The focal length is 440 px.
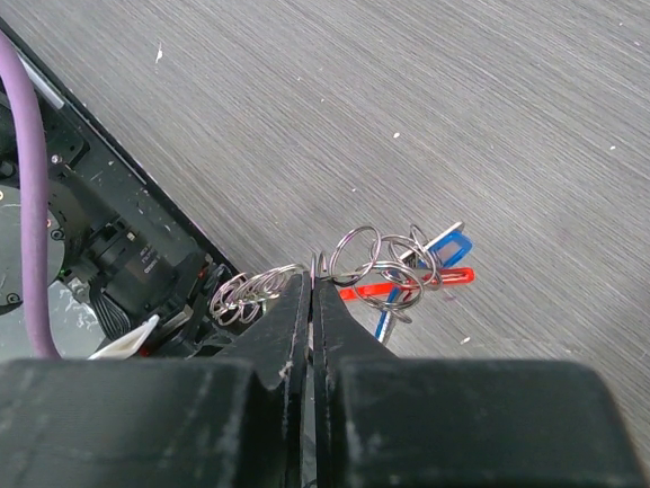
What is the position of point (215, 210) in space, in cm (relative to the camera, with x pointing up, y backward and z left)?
(3.3, -42.5, 10.6)

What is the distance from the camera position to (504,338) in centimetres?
34.8

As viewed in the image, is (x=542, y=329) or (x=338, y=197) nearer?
(x=542, y=329)

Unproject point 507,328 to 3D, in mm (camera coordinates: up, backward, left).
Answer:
(-66, -349, -143)

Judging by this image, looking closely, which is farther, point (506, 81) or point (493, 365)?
point (506, 81)

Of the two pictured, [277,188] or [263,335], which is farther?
[277,188]

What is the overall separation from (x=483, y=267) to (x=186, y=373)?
354 mm

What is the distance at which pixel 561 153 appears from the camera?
35.7 cm

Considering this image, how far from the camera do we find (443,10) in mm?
397

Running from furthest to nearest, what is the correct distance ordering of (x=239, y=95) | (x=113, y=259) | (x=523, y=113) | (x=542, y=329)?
(x=239, y=95)
(x=523, y=113)
(x=542, y=329)
(x=113, y=259)

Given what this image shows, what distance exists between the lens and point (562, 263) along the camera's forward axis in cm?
34.6

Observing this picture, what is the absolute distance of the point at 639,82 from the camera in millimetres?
349

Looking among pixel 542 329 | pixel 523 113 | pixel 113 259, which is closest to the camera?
pixel 113 259

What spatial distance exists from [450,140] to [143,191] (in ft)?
0.995

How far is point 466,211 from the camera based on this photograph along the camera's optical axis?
1.208 feet

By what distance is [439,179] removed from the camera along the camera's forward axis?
0.377m

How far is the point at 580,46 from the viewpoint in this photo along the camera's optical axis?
36.3cm

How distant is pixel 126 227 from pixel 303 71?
23.2 centimetres

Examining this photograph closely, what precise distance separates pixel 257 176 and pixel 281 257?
0.082 metres

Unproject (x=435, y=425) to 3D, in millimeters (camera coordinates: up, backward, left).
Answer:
(-13, -32, -8)

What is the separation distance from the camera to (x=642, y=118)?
0.345 m

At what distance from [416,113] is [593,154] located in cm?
14.6

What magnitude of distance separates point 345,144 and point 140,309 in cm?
22.5
